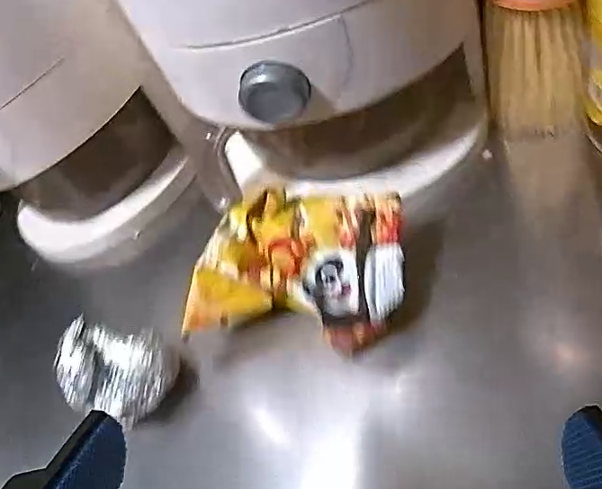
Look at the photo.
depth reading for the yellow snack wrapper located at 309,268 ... 22 cm
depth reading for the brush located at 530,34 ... 22 cm
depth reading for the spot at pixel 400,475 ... 19 cm
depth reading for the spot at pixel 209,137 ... 25 cm
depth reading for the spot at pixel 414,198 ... 26 cm
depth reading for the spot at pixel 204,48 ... 19 cm
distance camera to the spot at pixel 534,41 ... 22 cm
